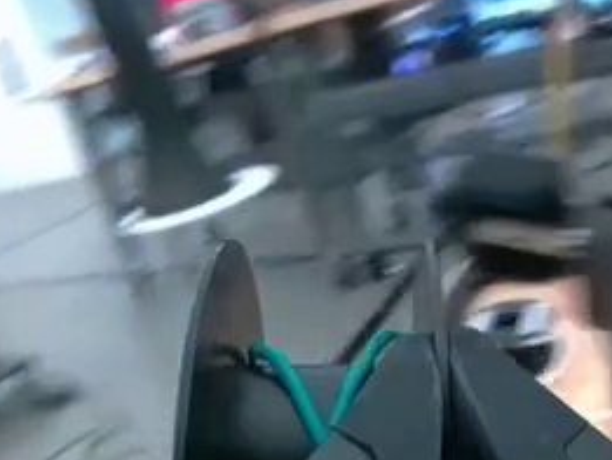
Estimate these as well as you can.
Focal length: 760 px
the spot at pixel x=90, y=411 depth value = 98.2 in.
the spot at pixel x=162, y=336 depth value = 114.7 in.
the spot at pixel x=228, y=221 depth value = 162.4 in.
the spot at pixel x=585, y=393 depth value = 19.3 in.
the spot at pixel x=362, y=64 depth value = 112.4 in.
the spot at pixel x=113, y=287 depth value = 144.9 in.
